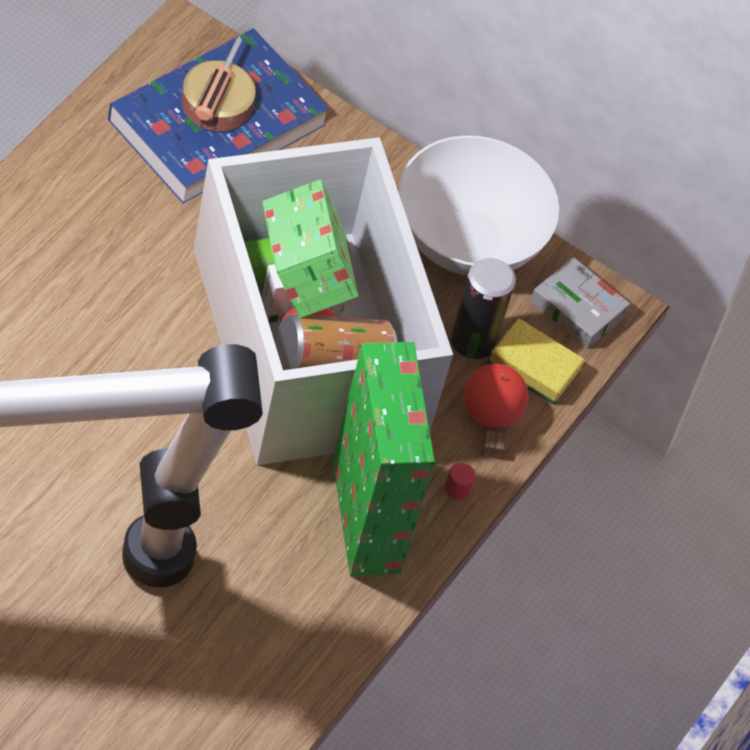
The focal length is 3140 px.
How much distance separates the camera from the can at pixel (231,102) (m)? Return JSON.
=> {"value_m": 3.68}
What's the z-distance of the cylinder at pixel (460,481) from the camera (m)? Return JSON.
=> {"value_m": 3.47}
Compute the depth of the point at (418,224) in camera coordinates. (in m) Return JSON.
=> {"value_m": 3.69}
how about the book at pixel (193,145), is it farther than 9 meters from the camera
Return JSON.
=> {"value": false}
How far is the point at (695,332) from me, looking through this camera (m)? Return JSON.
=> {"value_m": 4.11}
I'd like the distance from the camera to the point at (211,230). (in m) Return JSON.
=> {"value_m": 3.54}
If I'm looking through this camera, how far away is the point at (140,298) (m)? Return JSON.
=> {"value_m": 3.59}
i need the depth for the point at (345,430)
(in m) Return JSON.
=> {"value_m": 3.42}
